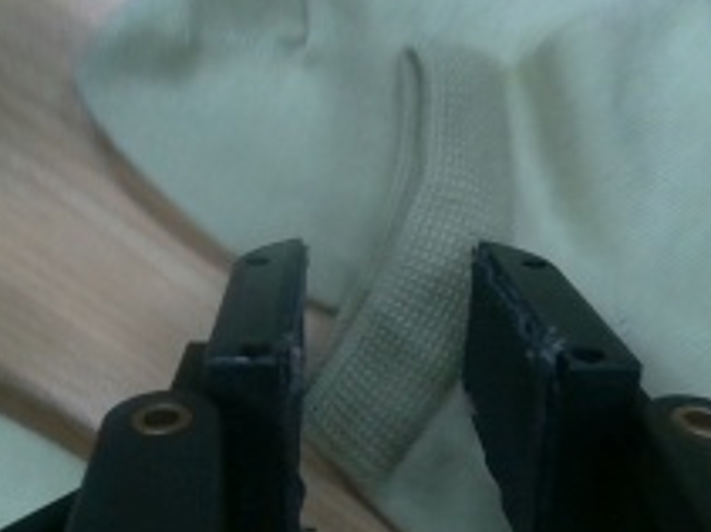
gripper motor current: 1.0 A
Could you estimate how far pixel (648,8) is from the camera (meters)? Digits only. 0.133
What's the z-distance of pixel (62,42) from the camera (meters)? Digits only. 0.132
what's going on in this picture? a dark two-fingered gripper is open over a pale green piece of fabric with a ribbed band, lying on a wood-look surface.
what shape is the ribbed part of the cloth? it's a long, slightly curved strip.
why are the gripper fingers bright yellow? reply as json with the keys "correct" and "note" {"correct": false, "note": "the gripper fingers are dark, nearly black, not bright yellow"}
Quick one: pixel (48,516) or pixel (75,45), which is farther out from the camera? pixel (75,45)
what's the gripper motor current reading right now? it's 1.0 A
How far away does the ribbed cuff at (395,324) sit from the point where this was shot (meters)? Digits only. 0.094
